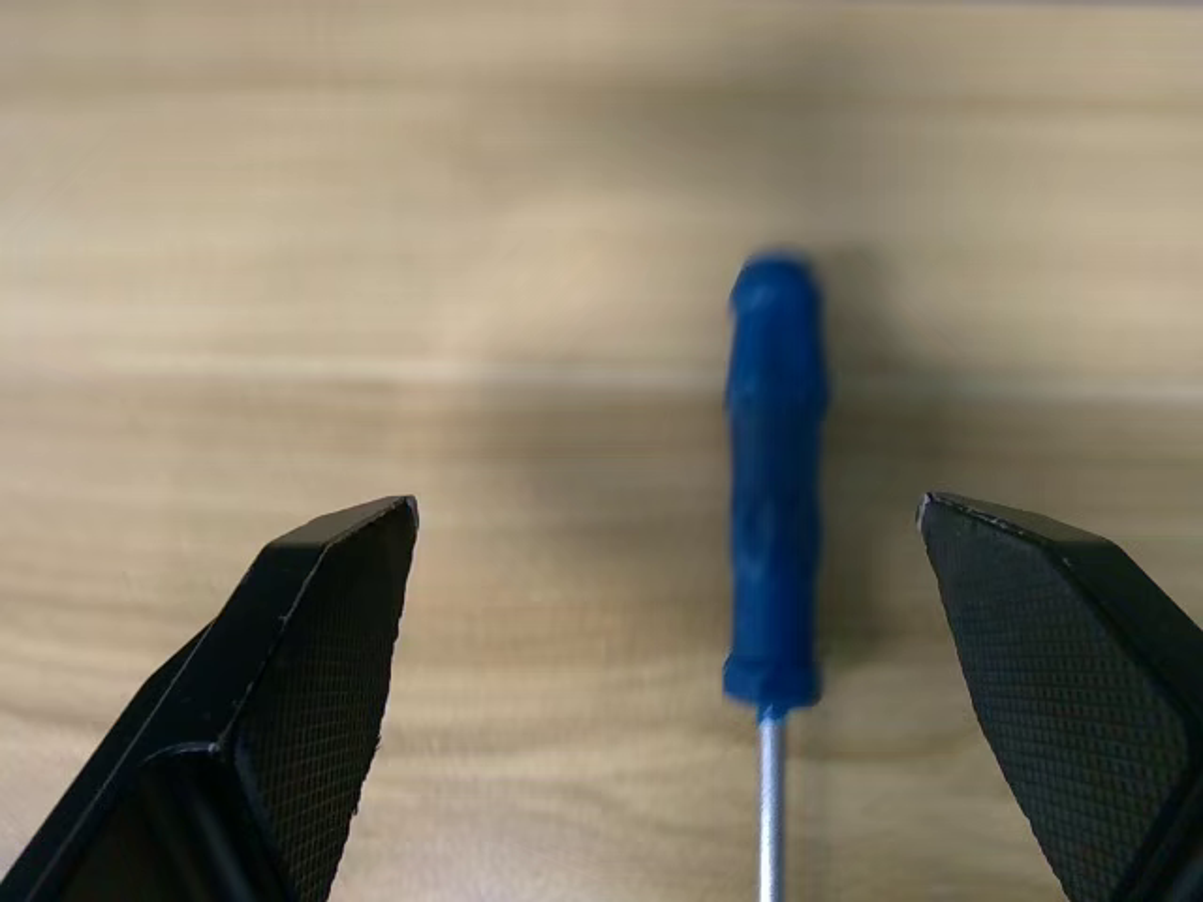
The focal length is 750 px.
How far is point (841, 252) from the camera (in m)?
0.16
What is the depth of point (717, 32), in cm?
17.9
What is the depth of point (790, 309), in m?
0.14
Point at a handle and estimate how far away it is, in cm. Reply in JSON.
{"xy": [775, 489], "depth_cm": 13.6}
